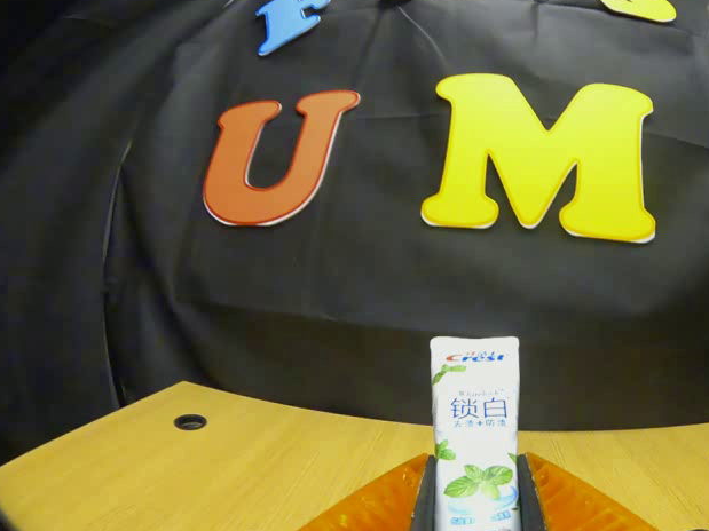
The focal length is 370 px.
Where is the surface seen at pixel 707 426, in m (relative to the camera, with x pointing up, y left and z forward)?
(-0.296, -0.561, 0.332)

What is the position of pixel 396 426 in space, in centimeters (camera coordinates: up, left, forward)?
(-27.2, -5.1, 50.0)

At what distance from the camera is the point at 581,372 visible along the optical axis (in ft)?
1.41

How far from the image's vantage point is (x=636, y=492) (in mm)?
237

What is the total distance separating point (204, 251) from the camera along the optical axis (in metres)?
0.64

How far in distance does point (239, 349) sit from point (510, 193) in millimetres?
516

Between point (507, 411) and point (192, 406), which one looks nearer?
point (507, 411)

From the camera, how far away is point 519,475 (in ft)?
0.32

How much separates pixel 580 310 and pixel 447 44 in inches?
22.16

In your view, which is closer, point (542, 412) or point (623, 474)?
point (623, 474)

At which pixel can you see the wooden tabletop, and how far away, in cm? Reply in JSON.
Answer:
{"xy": [233, 462], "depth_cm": 37.7}

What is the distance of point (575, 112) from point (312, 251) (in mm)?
474

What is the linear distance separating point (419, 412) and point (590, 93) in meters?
0.65

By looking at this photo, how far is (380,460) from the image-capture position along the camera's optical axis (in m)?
0.40

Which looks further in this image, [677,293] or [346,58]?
[346,58]

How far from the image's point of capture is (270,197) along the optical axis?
604 millimetres

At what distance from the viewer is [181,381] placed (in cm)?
66.6

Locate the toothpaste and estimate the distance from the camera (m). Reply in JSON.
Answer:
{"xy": [474, 462], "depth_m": 0.102}

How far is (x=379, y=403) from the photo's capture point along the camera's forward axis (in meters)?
0.53
